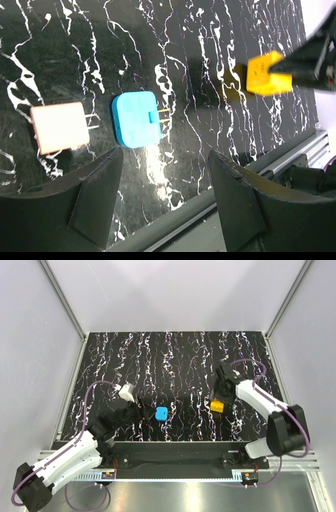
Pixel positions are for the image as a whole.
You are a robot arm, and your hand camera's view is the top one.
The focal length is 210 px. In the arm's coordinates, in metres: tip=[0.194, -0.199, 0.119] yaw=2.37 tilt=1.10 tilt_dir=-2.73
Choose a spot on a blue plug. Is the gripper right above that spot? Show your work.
Blue plug: at (135, 118)
Going straight down, the gripper lands at: (110, 152)
Offset right in the picture ~ 0.022 m
Offset up in the picture ~ 0.038 m
Picture right, in the arm's axes = (cos(yaw), sin(yaw)) = (cos(2.37), sin(2.37)) = (-0.717, 0.697)
Picture up, in the arm's axes = (-sin(yaw), cos(yaw)) = (-0.697, -0.717)
Move = offset right * picture right + offset up * picture up = 0.022 * (-0.717, 0.697) + 0.038 * (-0.697, -0.717) = (-0.042, -0.012) m
Target = tip + move = (0.194, -0.199) + (-0.042, -0.012) = (0.152, -0.211) m
Distance to move = sqrt((-0.042)**2 + (-0.012)**2) = 0.044 m
Lined up (within 0.02 m)? 0.044 >= 0.02, so no
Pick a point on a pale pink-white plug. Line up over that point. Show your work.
Pale pink-white plug: at (59, 127)
Going straight down, the gripper lands at: (110, 152)
Offset right in the picture ~ -0.058 m
Offset up in the picture ~ 0.021 m
Picture right, in the arm's axes = (cos(yaw), sin(yaw)) = (cos(2.37), sin(2.37)) = (-0.717, 0.697)
Picture up, in the arm's axes = (-sin(yaw), cos(yaw)) = (-0.697, -0.717)
Move = offset right * picture right + offset up * picture up = -0.058 * (-0.717, 0.697) + 0.021 * (-0.697, -0.717) = (0.027, -0.055) m
Target = tip + move = (0.194, -0.199) + (0.027, -0.055) = (0.221, -0.254) m
Distance to move = sqrt(0.027**2 + (-0.055)**2) = 0.061 m
Lined up before the move (within 0.02 m)? 0.061 >= 0.02, so no
